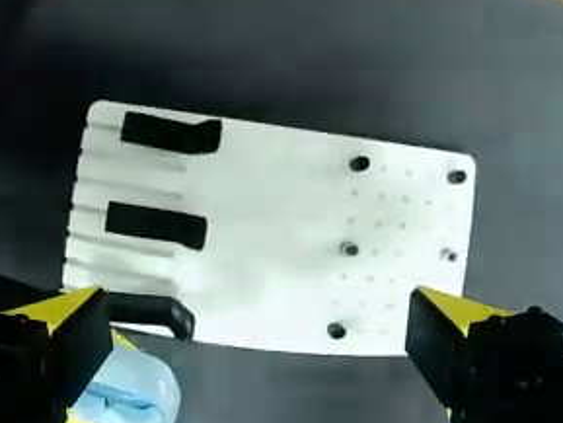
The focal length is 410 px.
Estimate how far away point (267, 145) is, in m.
0.288
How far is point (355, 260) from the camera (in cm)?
28.1
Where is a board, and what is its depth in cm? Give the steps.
Location: (297, 225)
Opposite edges: (250, 347), (284, 127)
Span in pixels = sqrt((284 - 250)^2 + (347 - 127)^2) = 223 px
Real span ≈ 15.8 cm
Distance from the camera = focal length * real span / span in pixels = 410 * 15.8 / 223 = 29.0 cm
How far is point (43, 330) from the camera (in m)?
0.076
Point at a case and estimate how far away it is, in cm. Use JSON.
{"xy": [135, 400], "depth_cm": 12.6}
